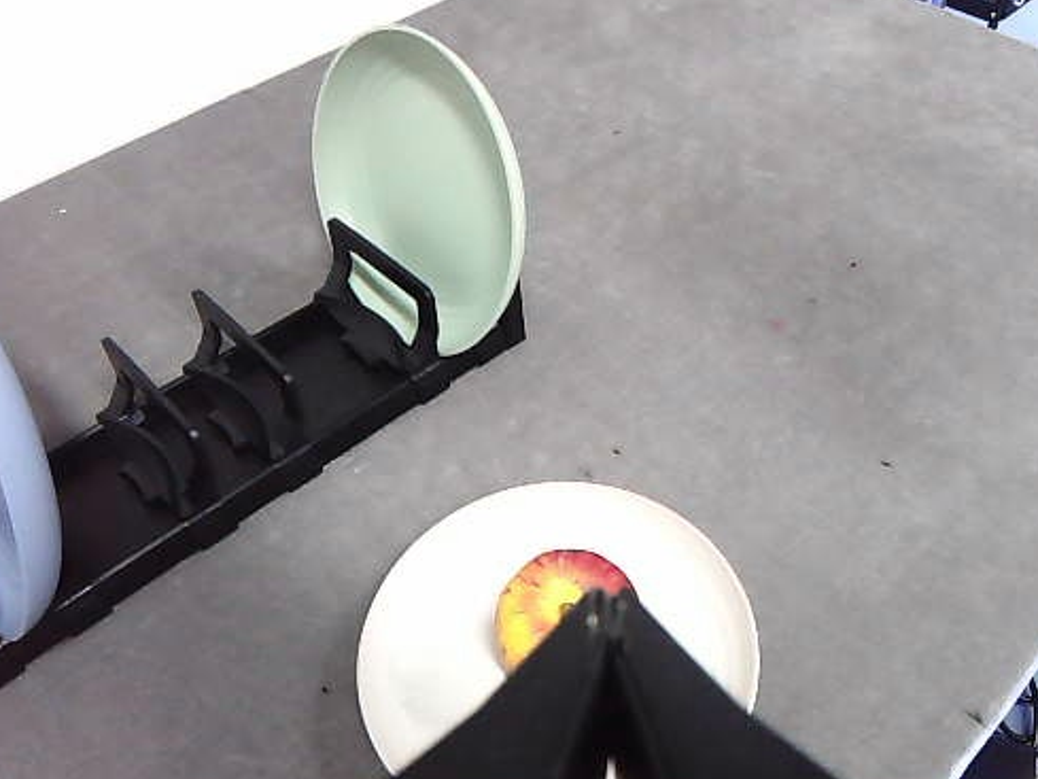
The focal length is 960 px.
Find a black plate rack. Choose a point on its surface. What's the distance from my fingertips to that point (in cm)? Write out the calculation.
Where the fingertips would meet: at (615, 657), depth ≈ 12.3 cm
Black plate rack: at (183, 457), depth ≈ 57.5 cm
Ahead = object depth - fingertip depth = 57.5 - 12.3 = 45.2 cm
Right of the fingertips ≈ -25.3 cm
Down from the fingertips ≈ -1.1 cm
Distance = √(ahead² + right² + down²) = √(45.2² + (-25.3)² + (-1.1)²) = 51.8 cm
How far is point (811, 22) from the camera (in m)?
0.942
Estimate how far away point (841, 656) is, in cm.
51.4
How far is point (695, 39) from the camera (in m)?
0.925
